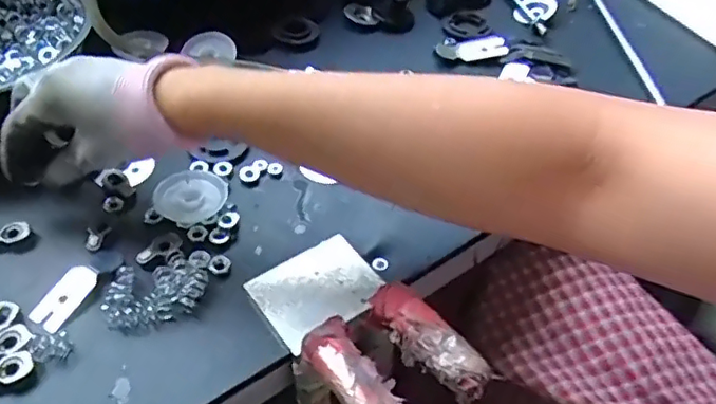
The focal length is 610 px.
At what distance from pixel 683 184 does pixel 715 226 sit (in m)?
0.02

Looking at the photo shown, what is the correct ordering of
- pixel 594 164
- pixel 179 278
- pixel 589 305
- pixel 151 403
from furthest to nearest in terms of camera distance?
1. pixel 589 305
2. pixel 179 278
3. pixel 151 403
4. pixel 594 164

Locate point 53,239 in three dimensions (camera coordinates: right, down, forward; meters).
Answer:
(-0.203, 0.025, 0.390)

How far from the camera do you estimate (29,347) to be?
329 millimetres

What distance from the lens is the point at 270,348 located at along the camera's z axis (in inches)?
13.88

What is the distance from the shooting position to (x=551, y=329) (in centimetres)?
46.4

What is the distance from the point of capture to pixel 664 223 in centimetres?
28.8

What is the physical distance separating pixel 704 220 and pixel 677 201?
0.50 inches

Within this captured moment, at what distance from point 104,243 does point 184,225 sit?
5.3cm

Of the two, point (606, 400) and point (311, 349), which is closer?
point (311, 349)

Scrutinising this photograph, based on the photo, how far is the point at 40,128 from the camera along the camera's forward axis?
13.86 inches

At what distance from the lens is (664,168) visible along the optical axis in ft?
0.92

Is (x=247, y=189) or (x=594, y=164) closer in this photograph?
(x=594, y=164)

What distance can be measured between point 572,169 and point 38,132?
0.988 feet

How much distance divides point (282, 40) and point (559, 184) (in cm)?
33.5

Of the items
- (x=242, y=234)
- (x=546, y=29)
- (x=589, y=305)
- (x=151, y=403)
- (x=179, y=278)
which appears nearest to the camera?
(x=151, y=403)

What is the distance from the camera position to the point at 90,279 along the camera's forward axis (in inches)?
14.47

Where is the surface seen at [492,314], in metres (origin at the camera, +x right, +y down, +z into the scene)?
(0.098, 0.083, 0.472)

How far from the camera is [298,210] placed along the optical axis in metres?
0.43

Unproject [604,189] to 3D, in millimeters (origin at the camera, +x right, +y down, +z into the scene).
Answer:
(113, -6, 297)

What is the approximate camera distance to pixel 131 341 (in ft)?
1.15

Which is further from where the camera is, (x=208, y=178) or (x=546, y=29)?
(x=546, y=29)

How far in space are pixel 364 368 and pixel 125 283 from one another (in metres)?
0.15
